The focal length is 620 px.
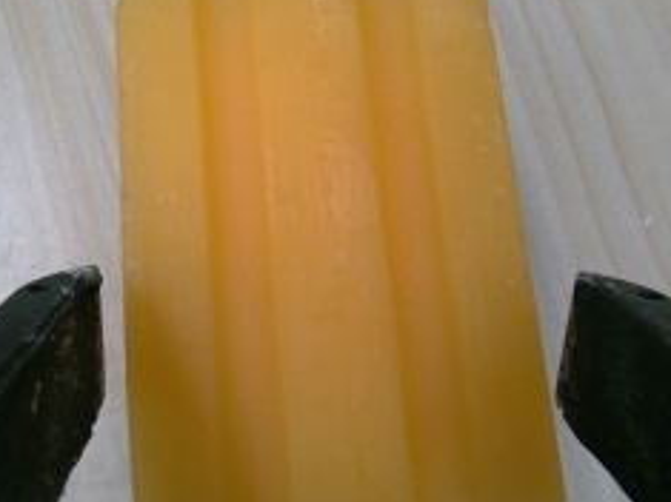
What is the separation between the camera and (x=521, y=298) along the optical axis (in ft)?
0.35

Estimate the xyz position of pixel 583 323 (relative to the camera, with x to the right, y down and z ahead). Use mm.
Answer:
(36, 11, 95)

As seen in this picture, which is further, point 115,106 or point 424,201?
point 115,106

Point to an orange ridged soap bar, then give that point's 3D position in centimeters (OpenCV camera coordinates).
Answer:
(329,243), at (-0.1, -0.1, 10.6)

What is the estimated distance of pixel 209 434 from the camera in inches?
3.93

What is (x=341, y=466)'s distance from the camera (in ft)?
0.33

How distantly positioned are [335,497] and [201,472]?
2.2cm

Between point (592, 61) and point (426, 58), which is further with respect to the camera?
point (592, 61)

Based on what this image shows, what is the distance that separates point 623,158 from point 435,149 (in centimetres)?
12.6

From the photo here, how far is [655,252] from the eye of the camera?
0.21 m

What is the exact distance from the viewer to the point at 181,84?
11.0 centimetres

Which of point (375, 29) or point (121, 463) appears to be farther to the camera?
point (121, 463)

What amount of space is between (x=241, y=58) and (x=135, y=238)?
3.8cm

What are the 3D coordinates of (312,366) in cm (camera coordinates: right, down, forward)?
(-0.4, 1.9, 10.1)

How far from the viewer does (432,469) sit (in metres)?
0.10

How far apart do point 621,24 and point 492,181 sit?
0.14 metres

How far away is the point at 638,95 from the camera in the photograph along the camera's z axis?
0.21 m

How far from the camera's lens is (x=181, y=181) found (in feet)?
0.35
